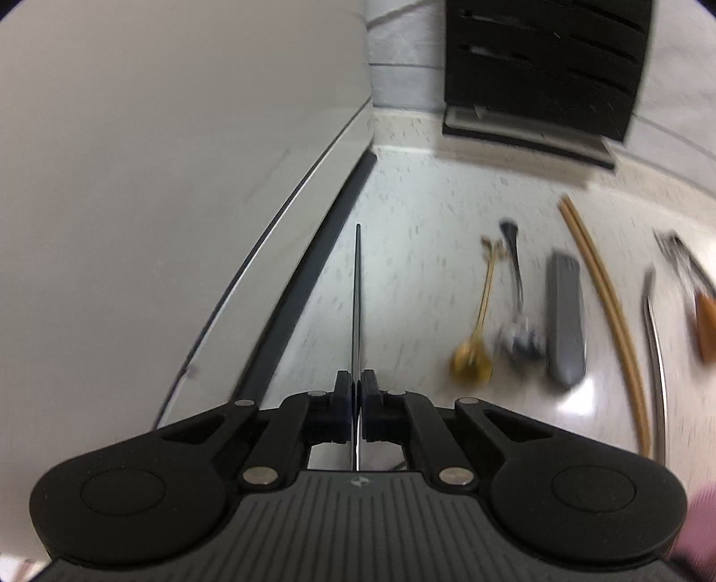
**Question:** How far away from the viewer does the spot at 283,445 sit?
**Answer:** 74 millimetres

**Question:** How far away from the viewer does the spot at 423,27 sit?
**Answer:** 209 millimetres

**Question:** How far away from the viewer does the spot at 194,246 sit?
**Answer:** 106 millimetres

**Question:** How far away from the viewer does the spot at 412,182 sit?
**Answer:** 271 millimetres

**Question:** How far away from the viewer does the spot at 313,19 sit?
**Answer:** 133 millimetres

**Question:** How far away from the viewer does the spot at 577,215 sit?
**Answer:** 228 millimetres

